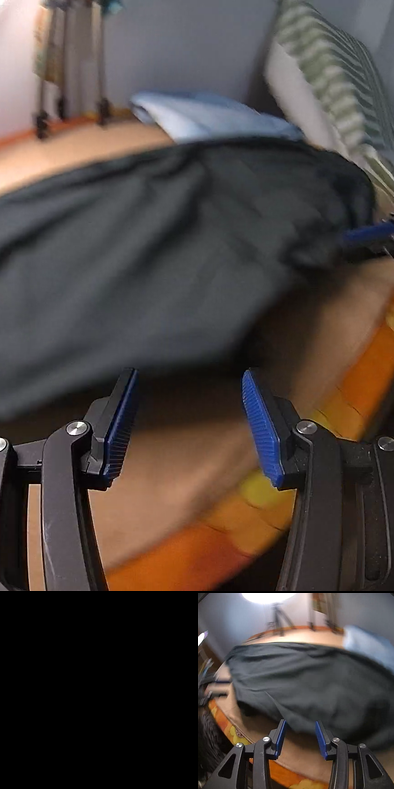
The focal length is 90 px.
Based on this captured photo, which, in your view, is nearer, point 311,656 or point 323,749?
point 323,749

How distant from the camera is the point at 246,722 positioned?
226 mm

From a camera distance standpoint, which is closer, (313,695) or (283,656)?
(313,695)

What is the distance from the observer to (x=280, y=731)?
0.291 ft

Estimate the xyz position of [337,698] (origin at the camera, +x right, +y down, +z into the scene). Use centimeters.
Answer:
(8.3, 1.4, 17.5)

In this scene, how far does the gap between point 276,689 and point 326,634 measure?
34.0 centimetres

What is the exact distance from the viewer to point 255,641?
1.722 feet

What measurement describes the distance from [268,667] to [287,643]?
15.7 centimetres

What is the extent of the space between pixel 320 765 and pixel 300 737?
0.250 feet

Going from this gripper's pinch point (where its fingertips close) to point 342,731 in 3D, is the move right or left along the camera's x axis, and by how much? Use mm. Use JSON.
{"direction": "right", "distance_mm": 73}

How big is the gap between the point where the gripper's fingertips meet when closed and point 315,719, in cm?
5.0

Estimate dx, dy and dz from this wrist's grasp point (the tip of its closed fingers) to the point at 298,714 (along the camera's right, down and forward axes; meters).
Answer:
(-0.002, 0.000, 0.052)

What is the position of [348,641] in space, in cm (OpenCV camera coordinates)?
(17.7, -17.3, 25.0)

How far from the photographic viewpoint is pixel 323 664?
0.785ft

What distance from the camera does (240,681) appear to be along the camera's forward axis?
0.30 metres

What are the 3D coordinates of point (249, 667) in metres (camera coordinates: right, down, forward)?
(-0.187, -0.097, 0.337)

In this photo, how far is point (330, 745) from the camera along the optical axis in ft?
0.22

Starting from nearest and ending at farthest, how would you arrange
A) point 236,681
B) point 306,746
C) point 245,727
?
1. point 306,746
2. point 245,727
3. point 236,681

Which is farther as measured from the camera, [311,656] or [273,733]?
[311,656]

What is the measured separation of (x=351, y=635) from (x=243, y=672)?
43.5cm

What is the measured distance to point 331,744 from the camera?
0.227 ft

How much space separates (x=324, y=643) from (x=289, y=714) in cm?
30.3

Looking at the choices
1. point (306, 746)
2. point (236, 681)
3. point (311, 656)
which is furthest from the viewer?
point (236, 681)

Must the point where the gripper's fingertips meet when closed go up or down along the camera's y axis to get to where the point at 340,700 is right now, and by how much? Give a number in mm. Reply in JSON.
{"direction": "up", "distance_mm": 28}

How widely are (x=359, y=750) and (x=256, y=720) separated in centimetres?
23.0

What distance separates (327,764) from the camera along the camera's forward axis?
0.442 ft

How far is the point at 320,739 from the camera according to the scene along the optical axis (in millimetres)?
85
